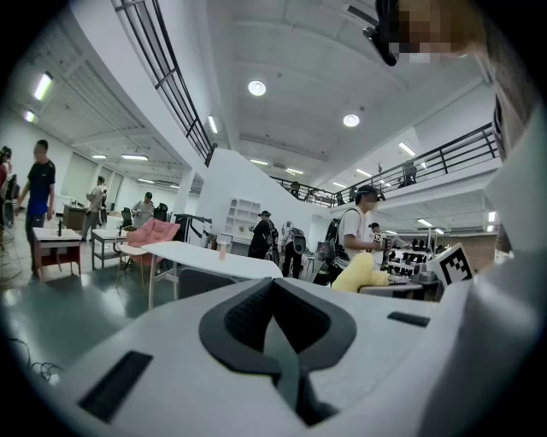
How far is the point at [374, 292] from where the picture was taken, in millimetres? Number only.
157

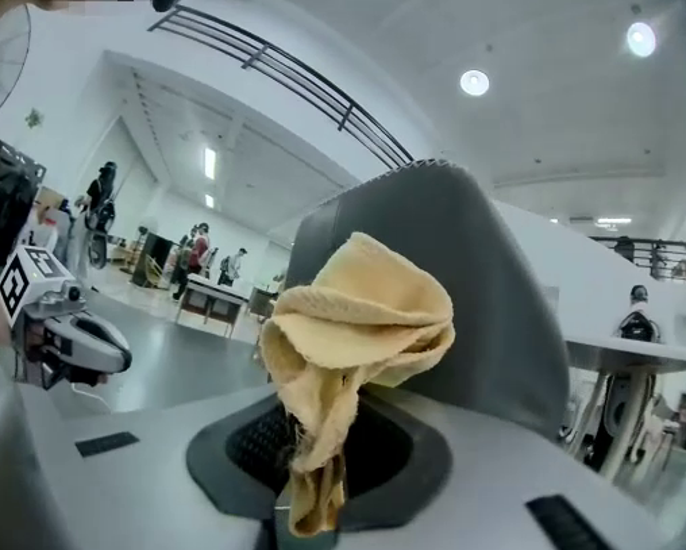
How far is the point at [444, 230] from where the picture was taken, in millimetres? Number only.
116

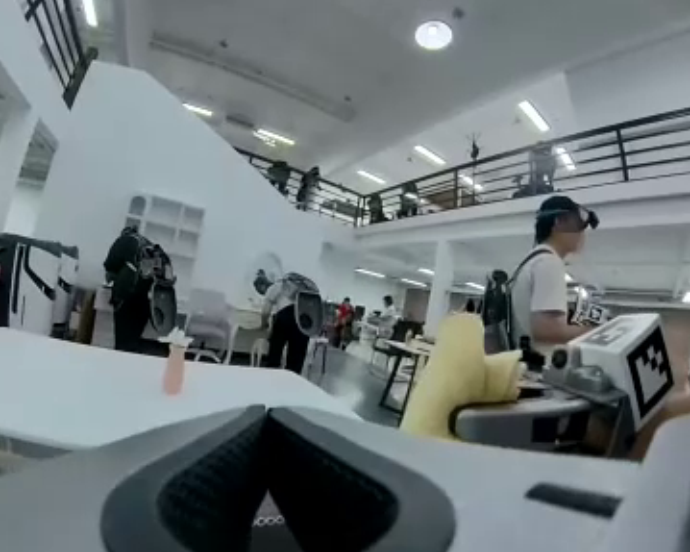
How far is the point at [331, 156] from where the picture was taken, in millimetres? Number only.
8786

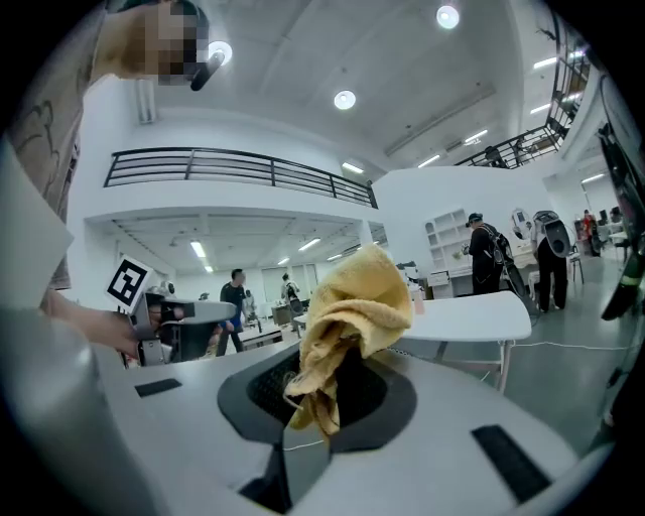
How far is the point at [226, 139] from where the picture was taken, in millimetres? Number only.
2363

